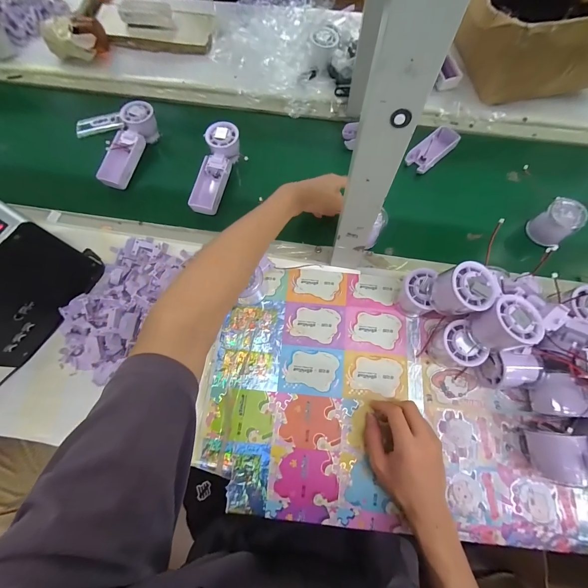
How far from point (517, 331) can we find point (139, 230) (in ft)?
1.87

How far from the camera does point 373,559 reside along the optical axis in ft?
1.42

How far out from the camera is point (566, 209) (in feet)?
1.49

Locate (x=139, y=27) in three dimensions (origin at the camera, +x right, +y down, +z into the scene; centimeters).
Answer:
(-34.4, -59.3, 63.7)

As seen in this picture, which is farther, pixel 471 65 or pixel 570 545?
pixel 471 65

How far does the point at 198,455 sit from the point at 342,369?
8.72 inches

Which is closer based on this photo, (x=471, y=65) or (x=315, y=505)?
(x=315, y=505)

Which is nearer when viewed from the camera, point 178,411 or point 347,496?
point 178,411

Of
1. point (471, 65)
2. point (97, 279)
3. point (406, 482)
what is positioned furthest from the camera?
point (471, 65)

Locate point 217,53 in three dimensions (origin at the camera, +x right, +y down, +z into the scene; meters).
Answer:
(-0.153, -0.482, 0.574)

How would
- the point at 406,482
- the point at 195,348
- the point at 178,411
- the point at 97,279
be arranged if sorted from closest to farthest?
the point at 178,411, the point at 195,348, the point at 406,482, the point at 97,279

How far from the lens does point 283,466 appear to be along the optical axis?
372 mm

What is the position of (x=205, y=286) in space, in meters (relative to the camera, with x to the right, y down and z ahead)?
(-0.081, -0.007, 0.262)

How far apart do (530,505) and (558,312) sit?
24.1 cm

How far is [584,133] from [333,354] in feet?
2.32

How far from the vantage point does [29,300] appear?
0.37 meters

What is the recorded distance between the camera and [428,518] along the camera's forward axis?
12.40 inches

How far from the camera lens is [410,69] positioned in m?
0.18

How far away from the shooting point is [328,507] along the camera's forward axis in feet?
1.20

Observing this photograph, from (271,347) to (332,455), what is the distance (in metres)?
0.16

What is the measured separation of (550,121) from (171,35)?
83.1cm

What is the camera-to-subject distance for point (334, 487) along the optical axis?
1.202 feet

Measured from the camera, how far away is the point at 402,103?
0.20 m
